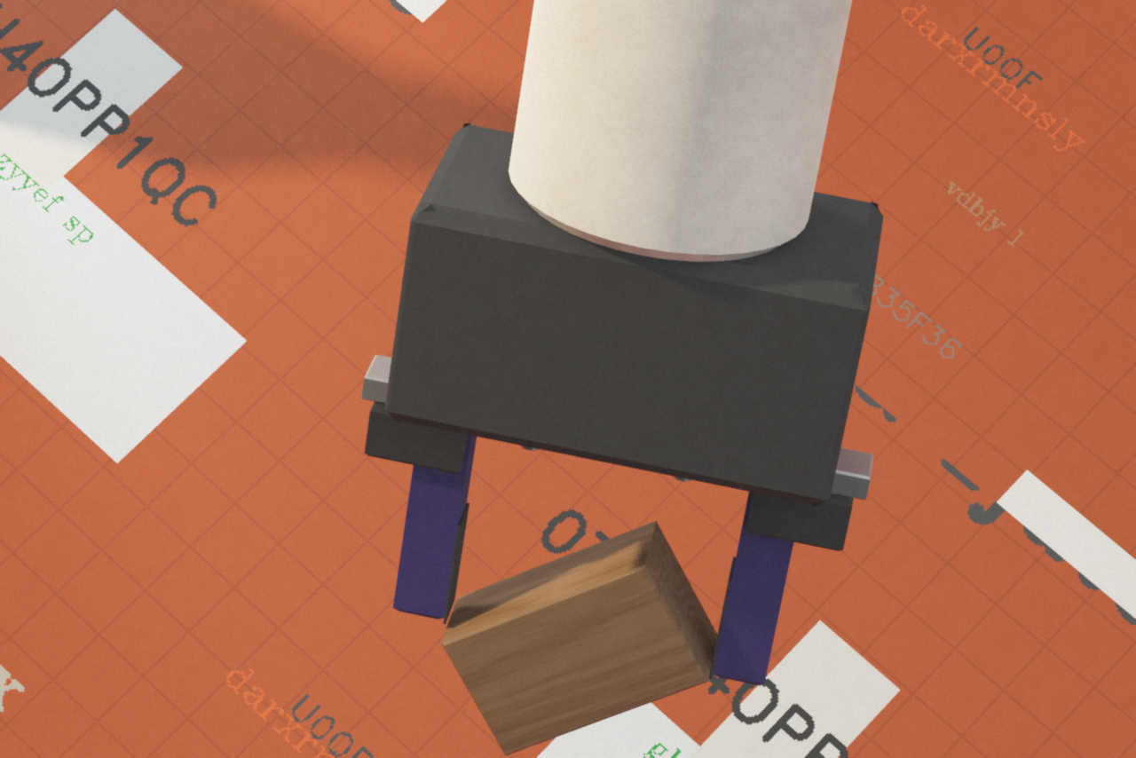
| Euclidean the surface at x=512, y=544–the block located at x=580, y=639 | 24.4 cm |
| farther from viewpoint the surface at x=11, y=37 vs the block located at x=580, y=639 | the surface at x=11, y=37 |
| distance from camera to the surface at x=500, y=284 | 64.7 cm |
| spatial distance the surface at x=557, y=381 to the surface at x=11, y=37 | 41.6 cm |
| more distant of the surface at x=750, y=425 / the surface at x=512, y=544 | the surface at x=512, y=544 |
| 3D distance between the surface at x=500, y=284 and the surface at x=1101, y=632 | 34.5 cm |
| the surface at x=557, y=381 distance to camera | 65.5 cm |
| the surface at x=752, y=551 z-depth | 68.9 cm |
